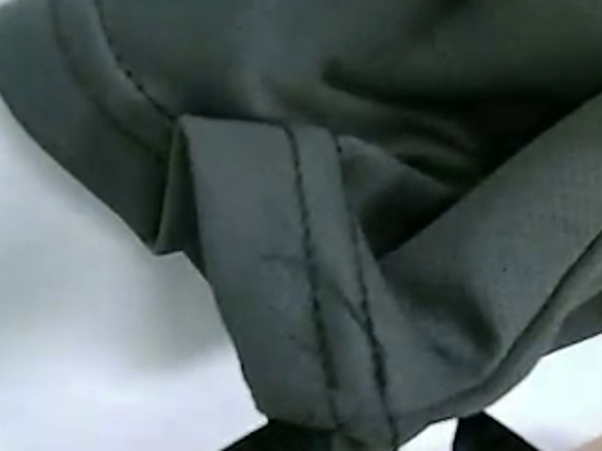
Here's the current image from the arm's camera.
Would you say the spot at pixel (x=180, y=268) or the spot at pixel (x=380, y=338) is farther from the camera?
Answer:
spot at pixel (x=180, y=268)
In terms of distance from the camera, by what margin does the spot at pixel (x=85, y=246) exceed the spot at pixel (x=174, y=95)? Give it in metres. Digits only.
Answer:
0.032
Does the gap between the lens and the shirt at pixel (x=317, y=293) exceed 0.2 m? Answer yes or no.
Answer:
no
Of the two, the spot at pixel (x=331, y=382) and the spot at pixel (x=187, y=306), which is closest to the camera?
Answer:
spot at pixel (x=331, y=382)
Distance from camera to the spot at pixel (x=93, y=442): does it exceed 0.08 m? Answer yes or no.
Answer:
yes
What's the length of the vector from the shirt at pixel (x=317, y=293) to the spot at pixel (x=380, y=338)? Give it in metres. Digits only.
Answer:
0.011
